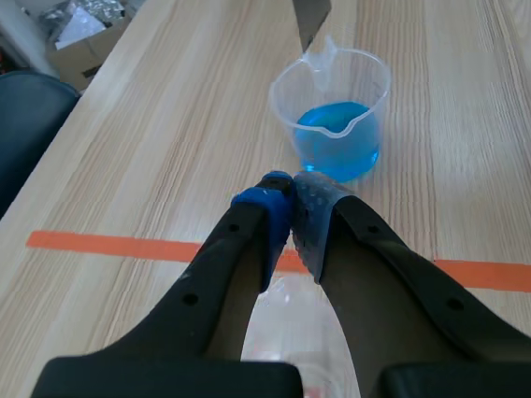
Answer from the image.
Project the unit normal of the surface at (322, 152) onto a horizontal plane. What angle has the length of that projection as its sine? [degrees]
88 deg.
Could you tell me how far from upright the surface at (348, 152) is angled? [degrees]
8 deg.
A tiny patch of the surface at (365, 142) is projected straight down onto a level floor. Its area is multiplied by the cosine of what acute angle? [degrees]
82 deg.
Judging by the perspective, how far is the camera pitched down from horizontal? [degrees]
52 deg.
